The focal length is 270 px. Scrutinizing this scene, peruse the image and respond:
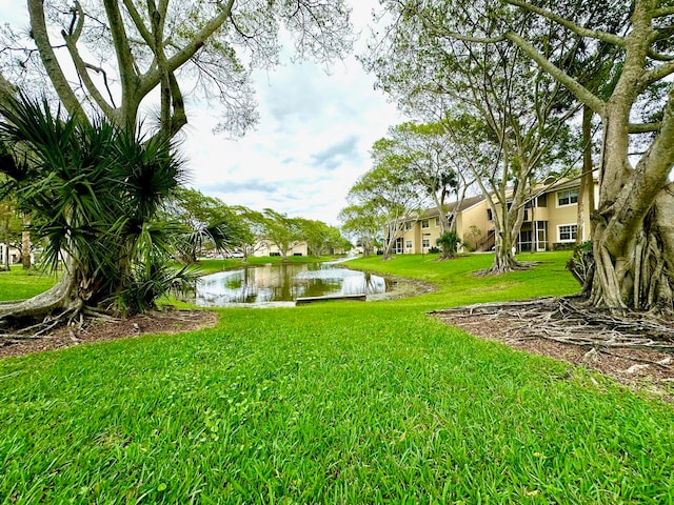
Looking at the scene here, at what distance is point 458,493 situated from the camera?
1308mm

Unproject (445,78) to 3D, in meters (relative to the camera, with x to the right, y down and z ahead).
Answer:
(4.39, -7.02, 11.02)

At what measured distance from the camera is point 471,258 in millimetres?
21609

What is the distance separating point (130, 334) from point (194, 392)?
3181mm

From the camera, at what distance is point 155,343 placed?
3.89m

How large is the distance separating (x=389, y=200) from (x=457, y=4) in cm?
2404

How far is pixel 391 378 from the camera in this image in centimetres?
257

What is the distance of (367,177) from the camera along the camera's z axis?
98.9ft

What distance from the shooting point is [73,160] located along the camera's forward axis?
392 cm

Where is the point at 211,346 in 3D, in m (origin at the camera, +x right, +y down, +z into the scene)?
(-1.69, 1.26, 3.67)

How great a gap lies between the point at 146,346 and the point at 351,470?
3505mm

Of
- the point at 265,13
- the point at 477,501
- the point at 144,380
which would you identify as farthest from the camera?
the point at 265,13

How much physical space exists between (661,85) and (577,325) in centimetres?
1188

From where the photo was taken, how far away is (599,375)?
2.64 meters

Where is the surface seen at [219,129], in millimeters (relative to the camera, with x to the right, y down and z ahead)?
(-4382, -4579, 10211)

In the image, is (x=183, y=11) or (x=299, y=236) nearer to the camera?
(x=183, y=11)

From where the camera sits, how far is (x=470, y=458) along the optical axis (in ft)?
5.06

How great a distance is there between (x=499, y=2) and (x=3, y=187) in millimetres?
12005

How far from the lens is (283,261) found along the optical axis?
46.1m

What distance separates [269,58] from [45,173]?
729 centimetres

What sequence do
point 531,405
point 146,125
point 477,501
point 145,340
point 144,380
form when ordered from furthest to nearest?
point 146,125 > point 145,340 > point 144,380 > point 531,405 > point 477,501

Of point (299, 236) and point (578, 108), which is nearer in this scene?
point (578, 108)
